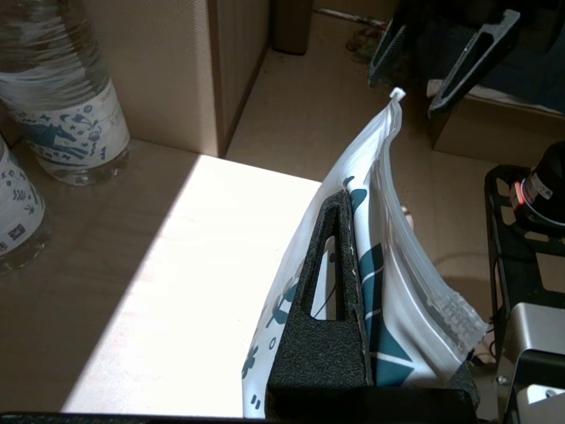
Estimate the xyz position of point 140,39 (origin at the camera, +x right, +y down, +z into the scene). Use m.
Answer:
(-0.100, -0.123, 0.284)

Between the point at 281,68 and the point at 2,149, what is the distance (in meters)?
1.74

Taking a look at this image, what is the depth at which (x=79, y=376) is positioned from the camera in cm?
24.1

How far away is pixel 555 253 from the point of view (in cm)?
44.1

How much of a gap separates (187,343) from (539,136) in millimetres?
1555

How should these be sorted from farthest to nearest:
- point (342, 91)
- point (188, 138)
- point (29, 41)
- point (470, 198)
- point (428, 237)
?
point (342, 91), point (470, 198), point (428, 237), point (188, 138), point (29, 41)

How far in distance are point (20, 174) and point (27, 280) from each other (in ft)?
0.24

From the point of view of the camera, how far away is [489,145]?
57.55 inches

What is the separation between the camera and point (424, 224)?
1.32 metres

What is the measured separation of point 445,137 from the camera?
1.49 metres

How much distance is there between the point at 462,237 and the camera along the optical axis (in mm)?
1310

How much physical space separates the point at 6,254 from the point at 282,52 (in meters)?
1.86

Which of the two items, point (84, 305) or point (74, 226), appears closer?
point (84, 305)

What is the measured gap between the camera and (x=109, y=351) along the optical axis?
0.823 ft

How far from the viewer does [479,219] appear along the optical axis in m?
1.37

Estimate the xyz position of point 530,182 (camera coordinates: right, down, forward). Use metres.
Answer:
(0.316, -0.037, 0.456)

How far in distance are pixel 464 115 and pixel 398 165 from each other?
301 mm

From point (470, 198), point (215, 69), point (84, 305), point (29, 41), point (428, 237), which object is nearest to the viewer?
point (29, 41)

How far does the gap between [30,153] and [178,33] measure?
17.2 cm

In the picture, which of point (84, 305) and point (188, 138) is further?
point (188, 138)

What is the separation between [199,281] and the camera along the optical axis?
0.29 m

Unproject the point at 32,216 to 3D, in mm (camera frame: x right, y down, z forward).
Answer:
(-163, 3, 267)

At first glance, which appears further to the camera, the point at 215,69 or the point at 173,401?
the point at 215,69
